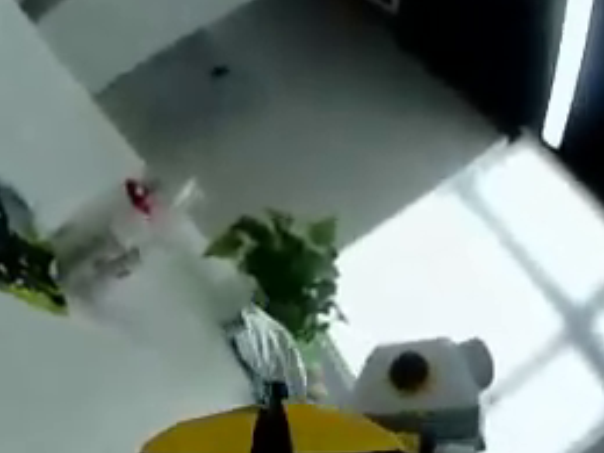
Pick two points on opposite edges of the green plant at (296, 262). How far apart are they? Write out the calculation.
True span: about 31.1 cm
Edge pixels: (250, 217), (333, 297)
Apparent span = sqrt((333 - 250)^2 + (297 - 217)^2) = 115 px
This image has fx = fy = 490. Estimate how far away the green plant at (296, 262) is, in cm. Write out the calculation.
Depth = focal length * true span / apparent span = 490 * 31.1 / 115 = 132.5 cm
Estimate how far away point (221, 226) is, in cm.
304.3
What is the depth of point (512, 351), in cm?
224.0
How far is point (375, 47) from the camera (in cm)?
355.6
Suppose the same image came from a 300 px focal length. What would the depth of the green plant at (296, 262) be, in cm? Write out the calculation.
Depth = focal length * true span / apparent span = 300 * 31.1 / 115 = 81.1 cm
